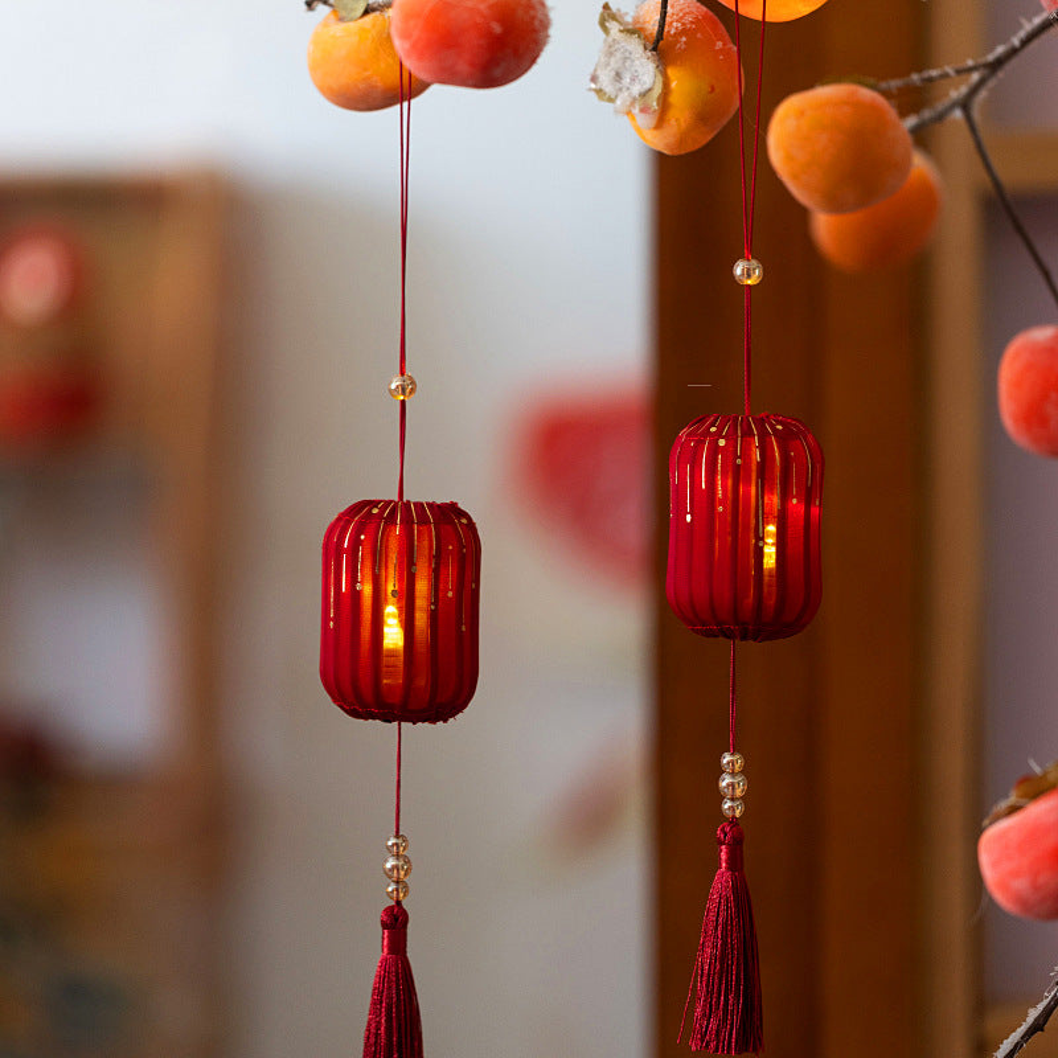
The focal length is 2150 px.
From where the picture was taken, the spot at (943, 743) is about 101.5 centimeters away.
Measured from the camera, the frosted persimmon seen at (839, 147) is 66.1 centimeters away.
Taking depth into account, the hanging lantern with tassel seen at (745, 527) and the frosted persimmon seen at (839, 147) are 12.2 centimeters apart.
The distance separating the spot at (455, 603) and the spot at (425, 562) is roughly 1.7 centimeters.
